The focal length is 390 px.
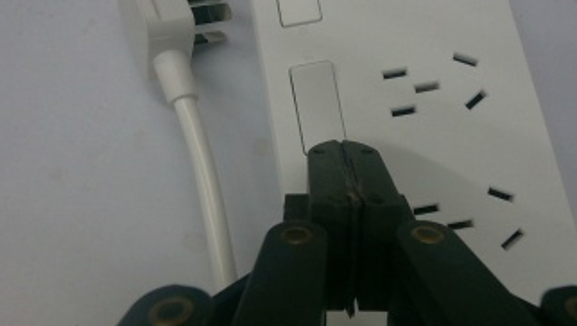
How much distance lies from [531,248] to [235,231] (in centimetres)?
9.7

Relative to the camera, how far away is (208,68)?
156mm

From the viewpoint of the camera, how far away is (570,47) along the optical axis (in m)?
0.145

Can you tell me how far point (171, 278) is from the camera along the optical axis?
145 mm

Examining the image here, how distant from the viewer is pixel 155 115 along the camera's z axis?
0.155m

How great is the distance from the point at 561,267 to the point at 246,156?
0.108m

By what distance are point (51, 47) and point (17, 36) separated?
0.053ft

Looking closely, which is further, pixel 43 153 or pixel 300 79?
pixel 43 153

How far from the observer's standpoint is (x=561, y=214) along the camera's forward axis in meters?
0.112

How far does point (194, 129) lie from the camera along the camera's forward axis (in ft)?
0.420

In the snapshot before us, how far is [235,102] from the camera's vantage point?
153mm

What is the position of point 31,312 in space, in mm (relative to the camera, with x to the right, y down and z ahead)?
(-93, 54, 147)

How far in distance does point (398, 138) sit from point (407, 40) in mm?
33

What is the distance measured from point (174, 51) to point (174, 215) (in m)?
0.060

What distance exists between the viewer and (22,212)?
0.153 meters

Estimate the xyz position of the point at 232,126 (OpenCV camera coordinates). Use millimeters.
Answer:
(-22, -14, 152)

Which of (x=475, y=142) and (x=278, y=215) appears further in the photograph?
(x=278, y=215)

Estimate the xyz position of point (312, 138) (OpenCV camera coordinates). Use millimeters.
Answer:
(8, -8, 123)

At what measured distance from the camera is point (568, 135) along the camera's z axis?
14.0 centimetres

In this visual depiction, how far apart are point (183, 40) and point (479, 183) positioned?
10.5 centimetres

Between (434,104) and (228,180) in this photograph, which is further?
(228,180)
